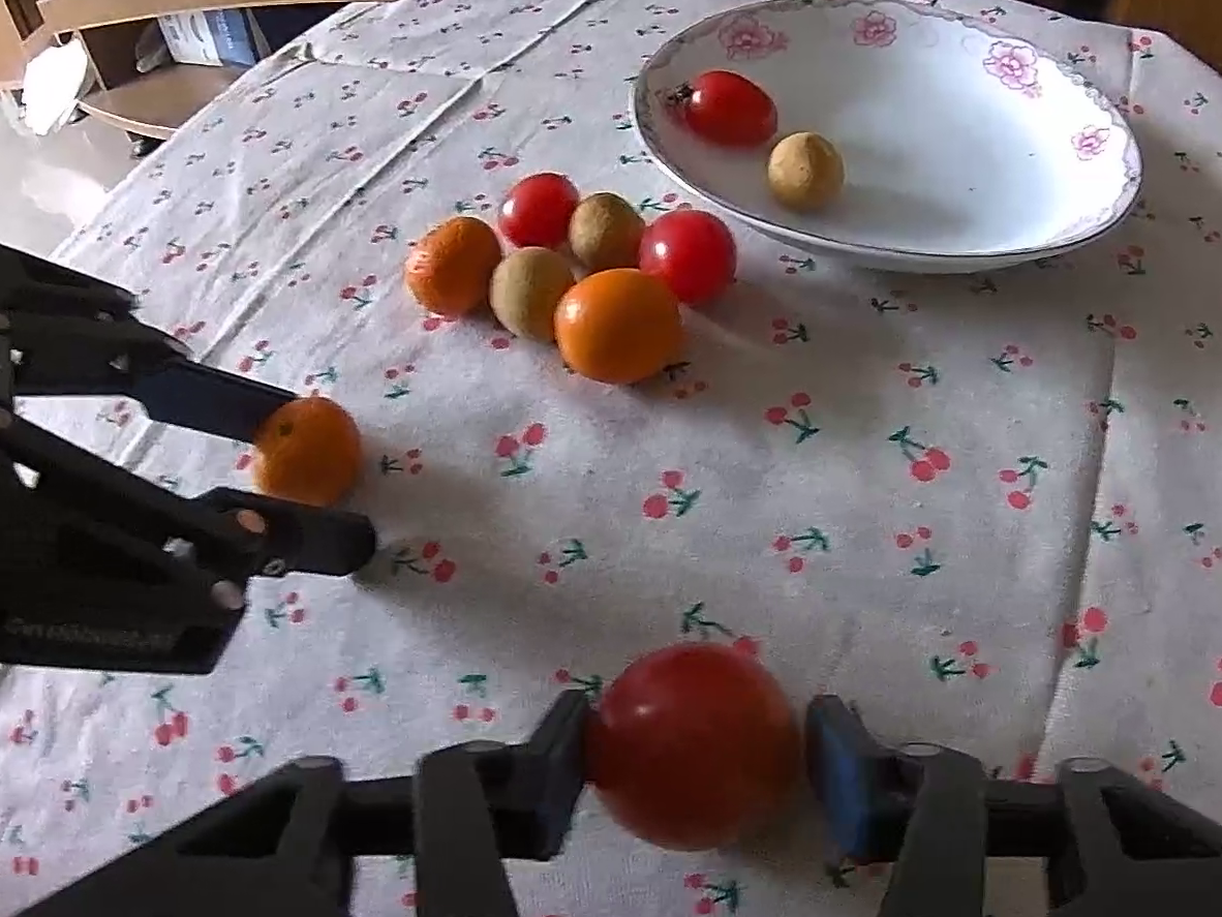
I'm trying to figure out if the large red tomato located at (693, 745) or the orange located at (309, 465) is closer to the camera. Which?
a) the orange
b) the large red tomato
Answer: b)
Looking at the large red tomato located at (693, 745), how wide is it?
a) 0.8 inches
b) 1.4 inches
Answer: b)
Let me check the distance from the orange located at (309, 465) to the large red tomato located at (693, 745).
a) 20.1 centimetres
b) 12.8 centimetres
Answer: b)
